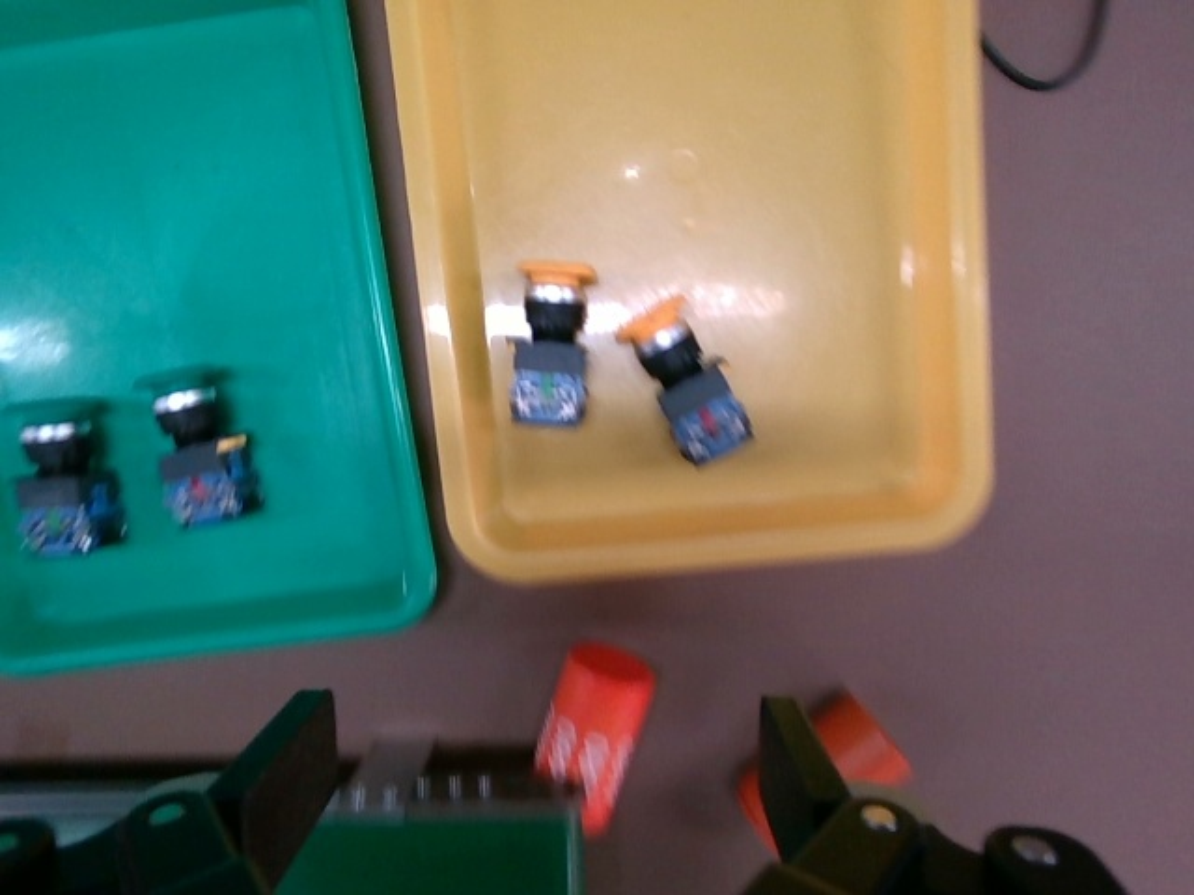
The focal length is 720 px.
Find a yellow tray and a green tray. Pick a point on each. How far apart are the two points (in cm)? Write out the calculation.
Yellow tray: pixel (769, 159), depth ≈ 35.7 cm
Green tray: pixel (189, 209), depth ≈ 36.6 cm
Offset across the image ≈ 29.5 cm
Depth offset = 36.6 - 35.7 = 0.9 cm
Straight-line distance = sqrt(offset across the image^2 + depth offset^2) = sqrt(29.5^2 + 0.9^2) = 29.5 cm
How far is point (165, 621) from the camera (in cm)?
38.2
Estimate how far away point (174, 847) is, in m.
0.10
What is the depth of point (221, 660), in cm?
39.4
